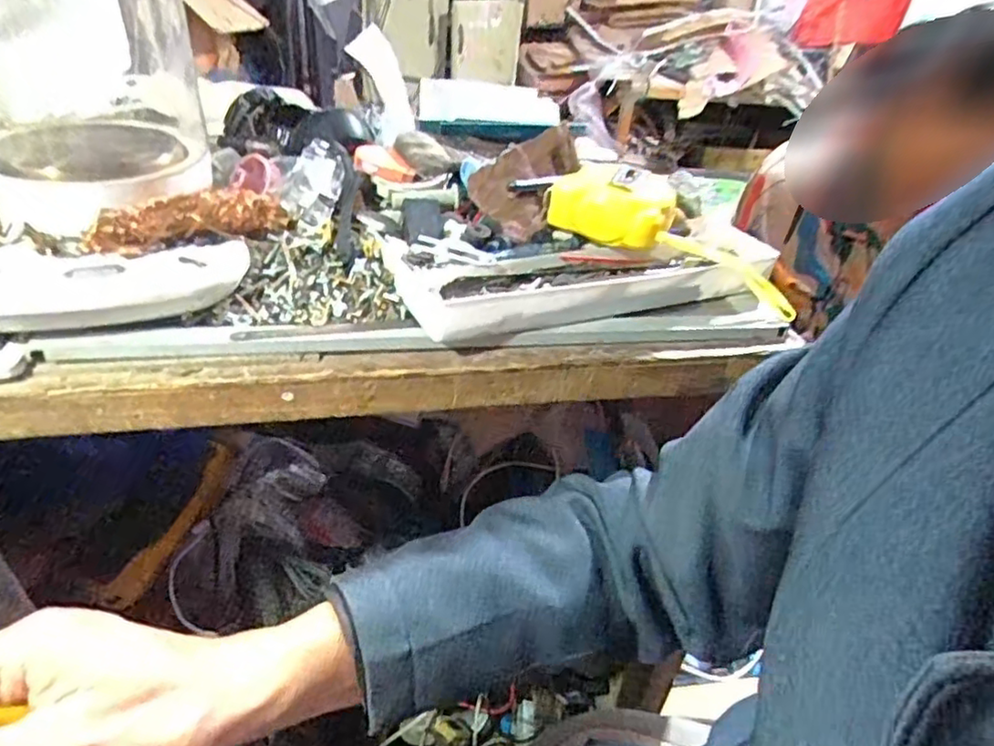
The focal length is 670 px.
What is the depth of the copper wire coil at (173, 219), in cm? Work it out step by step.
Edge pixels: (82, 239), (284, 208)
Physical span parallel to the image plane ~ 12.8 cm
Span in pixels = sqrt((284 - 82)**2 + (239 - 208)**2) = 204 px
Distance = focal length * physical span / span in pixels = 670 * 12.8 / 204 = 42.0 cm
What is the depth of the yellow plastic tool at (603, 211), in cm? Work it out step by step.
Edge pixels: (549, 187), (671, 225)
Physical span parallel to the image plane ~ 9.1 cm
Span in pixels = sqrt((671 - 549)**2 + (225 - 187)**2) = 128 px
Distance = focal length * physical span / span in pixels = 670 * 9.1 / 128 = 47.6 cm
